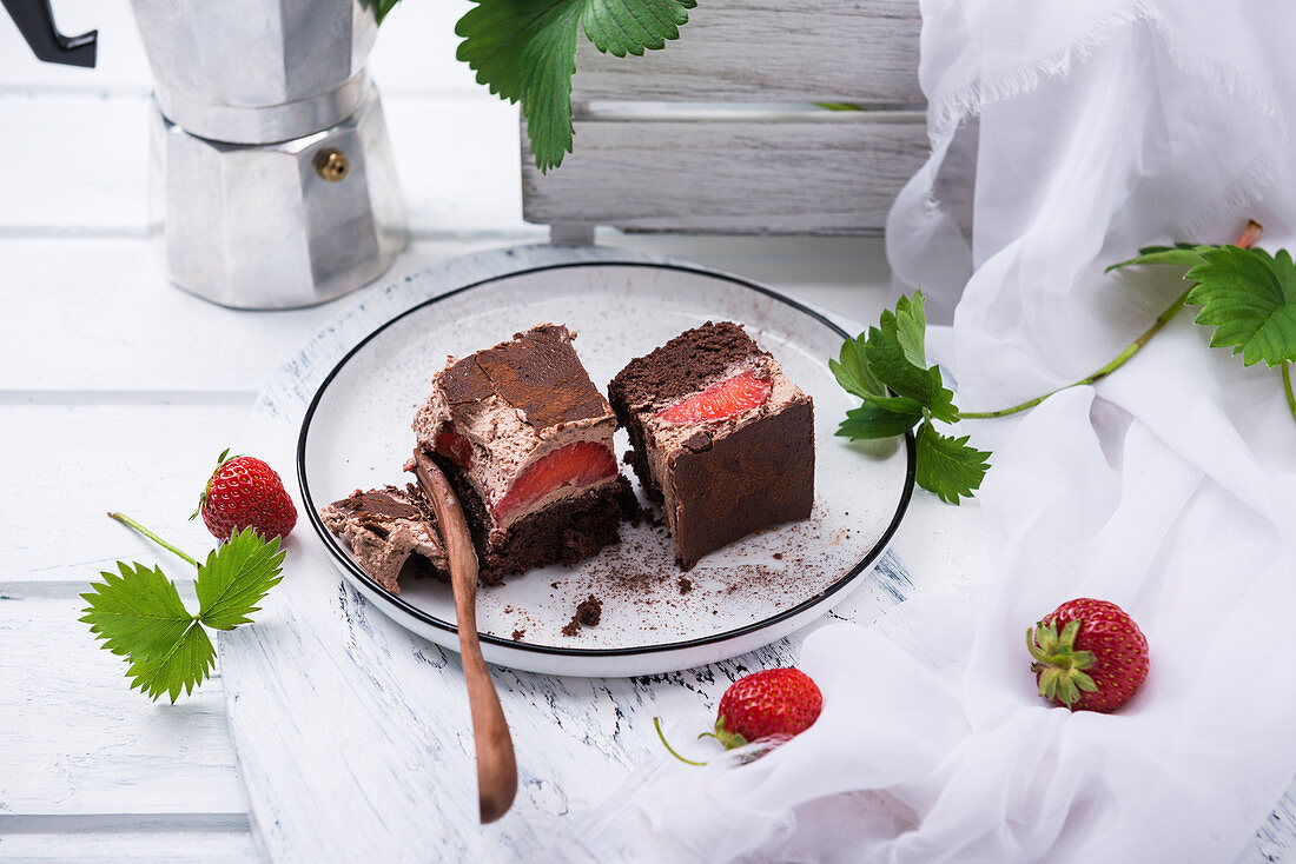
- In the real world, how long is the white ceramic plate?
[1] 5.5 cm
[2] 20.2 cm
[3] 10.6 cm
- 2
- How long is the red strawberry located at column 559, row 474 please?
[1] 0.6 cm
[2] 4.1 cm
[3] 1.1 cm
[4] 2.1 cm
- 2
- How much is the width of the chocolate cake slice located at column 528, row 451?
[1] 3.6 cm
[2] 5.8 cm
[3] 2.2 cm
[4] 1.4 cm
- 2
